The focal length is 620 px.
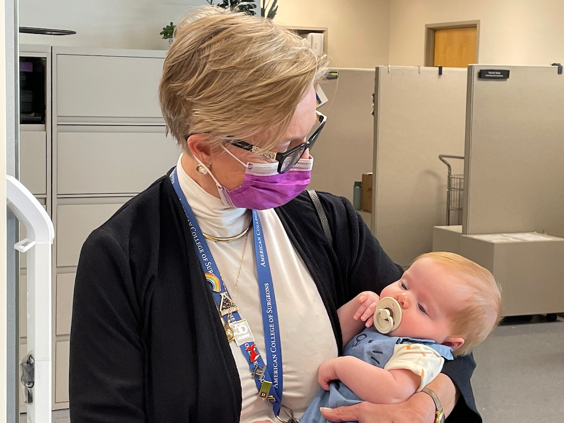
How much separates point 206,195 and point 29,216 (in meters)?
0.54

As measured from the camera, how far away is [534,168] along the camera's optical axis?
461 centimetres

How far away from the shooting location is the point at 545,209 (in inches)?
185

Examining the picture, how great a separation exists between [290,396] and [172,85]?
0.63 meters

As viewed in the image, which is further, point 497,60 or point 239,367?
point 497,60

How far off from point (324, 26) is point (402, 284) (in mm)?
8203

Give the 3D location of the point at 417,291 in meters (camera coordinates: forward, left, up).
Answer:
(1.40, -0.30, -0.18)

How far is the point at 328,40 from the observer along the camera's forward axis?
9.08 metres

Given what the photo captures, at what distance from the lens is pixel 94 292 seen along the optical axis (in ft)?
3.41

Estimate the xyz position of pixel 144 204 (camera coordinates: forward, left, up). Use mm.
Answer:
(1167, 258, 13)

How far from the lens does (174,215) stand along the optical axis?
1.18m

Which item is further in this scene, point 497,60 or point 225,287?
point 497,60

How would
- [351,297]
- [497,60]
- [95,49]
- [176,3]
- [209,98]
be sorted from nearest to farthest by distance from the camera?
[209,98] < [351,297] < [95,49] < [176,3] < [497,60]

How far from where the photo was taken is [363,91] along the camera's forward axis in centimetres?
540

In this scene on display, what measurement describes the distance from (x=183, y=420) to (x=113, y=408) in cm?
12

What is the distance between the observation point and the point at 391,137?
16.3ft

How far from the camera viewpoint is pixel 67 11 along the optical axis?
12.1 feet

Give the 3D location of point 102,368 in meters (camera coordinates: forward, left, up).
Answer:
(1.04, 0.30, -0.26)

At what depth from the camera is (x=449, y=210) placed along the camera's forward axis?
5.25 m

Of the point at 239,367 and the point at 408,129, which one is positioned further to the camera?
the point at 408,129

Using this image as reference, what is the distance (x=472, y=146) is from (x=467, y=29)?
4130 mm

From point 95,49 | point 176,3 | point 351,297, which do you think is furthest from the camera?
point 176,3

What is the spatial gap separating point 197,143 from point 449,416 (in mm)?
744
